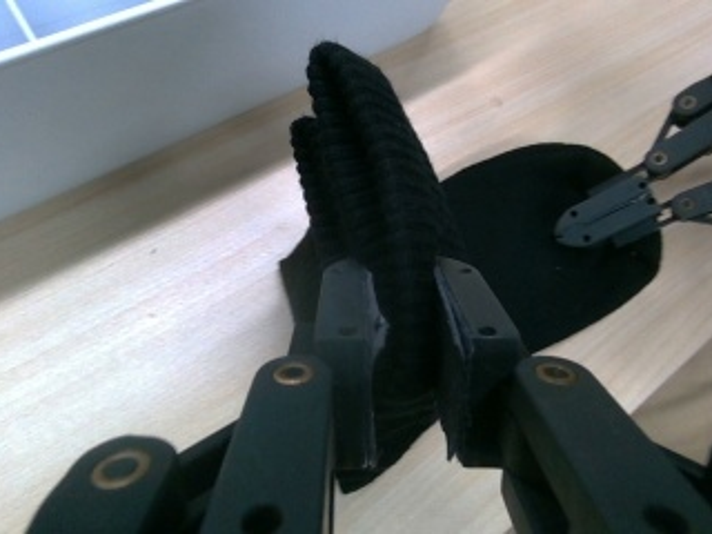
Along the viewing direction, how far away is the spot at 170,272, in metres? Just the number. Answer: 0.179
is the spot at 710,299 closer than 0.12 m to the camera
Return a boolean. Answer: false
